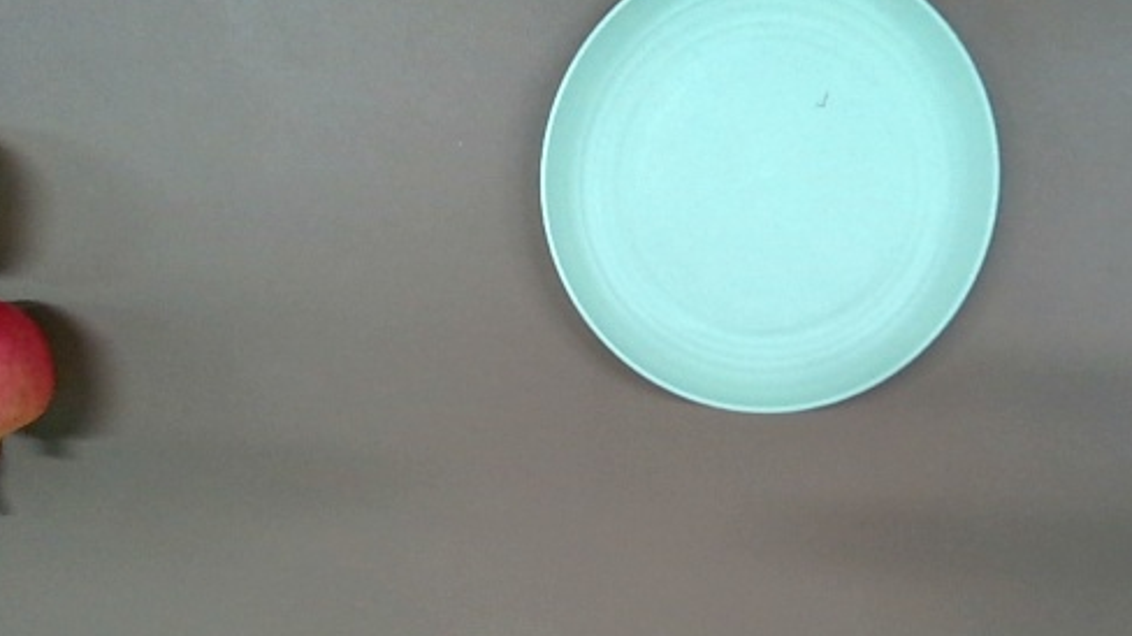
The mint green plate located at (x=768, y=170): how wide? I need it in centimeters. 23 centimeters
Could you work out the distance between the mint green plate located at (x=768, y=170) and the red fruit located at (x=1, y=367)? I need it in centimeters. 40 centimeters
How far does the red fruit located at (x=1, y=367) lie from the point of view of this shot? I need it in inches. 18 inches
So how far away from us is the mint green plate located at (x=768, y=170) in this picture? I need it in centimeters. 46 centimeters
